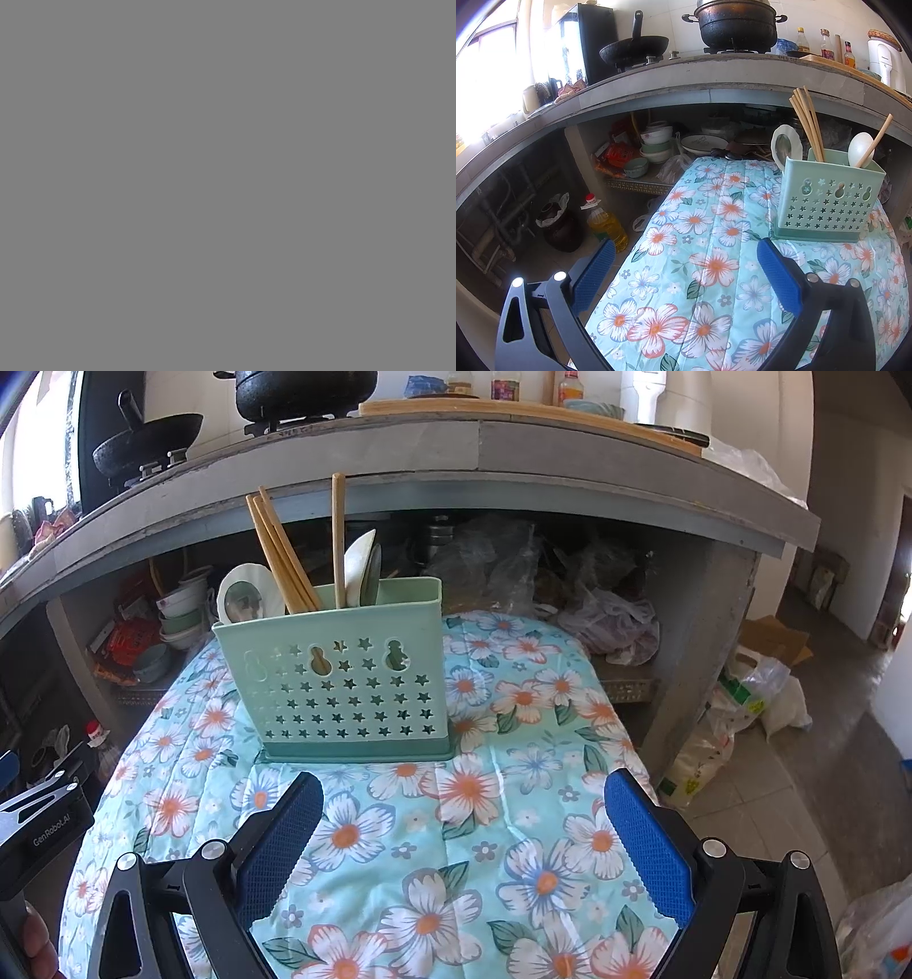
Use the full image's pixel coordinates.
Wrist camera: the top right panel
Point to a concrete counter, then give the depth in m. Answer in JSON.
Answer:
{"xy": [684, 76], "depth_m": 0.324}

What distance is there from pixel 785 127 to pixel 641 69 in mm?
346

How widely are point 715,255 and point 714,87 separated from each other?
12.72 inches

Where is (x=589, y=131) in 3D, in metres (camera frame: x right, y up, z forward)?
(-0.423, 0.269, 0.667)

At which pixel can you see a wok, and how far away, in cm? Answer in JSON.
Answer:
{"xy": [633, 48], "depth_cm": 45.5}

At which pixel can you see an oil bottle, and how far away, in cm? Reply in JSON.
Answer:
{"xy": [607, 223], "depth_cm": 78.0}

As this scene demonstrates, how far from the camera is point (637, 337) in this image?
156 millimetres

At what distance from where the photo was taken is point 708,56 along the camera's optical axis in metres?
0.280

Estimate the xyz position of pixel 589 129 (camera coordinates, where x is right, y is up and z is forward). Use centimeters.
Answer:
(-42.3, 27.7, 66.5)

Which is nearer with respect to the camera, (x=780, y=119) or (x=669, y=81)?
(x=669, y=81)

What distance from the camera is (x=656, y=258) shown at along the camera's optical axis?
0.252 m

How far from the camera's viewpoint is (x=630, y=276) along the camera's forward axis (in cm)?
23.8

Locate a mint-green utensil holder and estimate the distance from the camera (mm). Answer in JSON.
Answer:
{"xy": [826, 199], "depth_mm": 195}

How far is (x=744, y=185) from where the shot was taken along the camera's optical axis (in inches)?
14.74

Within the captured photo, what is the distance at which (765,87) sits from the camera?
280mm

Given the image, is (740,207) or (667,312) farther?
(740,207)

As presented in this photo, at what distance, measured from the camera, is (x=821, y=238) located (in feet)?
0.718

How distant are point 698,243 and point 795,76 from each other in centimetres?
36.7

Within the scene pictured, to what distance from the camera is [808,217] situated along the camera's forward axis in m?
0.221

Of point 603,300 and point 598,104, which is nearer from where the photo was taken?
point 603,300

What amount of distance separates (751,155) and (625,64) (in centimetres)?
59.8

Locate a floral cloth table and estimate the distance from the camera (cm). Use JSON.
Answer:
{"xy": [712, 271], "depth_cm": 22.9}
